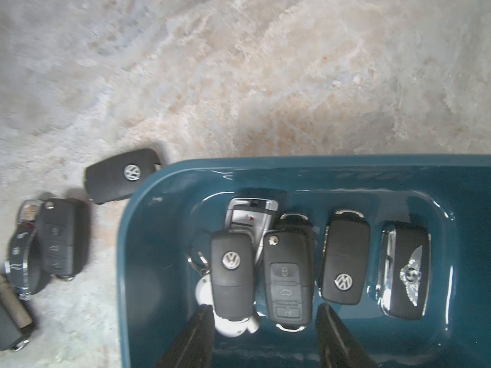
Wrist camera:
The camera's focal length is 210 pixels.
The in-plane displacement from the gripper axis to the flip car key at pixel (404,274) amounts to 10 cm to the right and 3 cm down.
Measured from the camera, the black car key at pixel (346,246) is 16 cm away.
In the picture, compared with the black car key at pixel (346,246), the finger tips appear lower.
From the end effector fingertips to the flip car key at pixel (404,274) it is 12 cm.
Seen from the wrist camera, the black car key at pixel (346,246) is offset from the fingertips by 6 cm to the right.
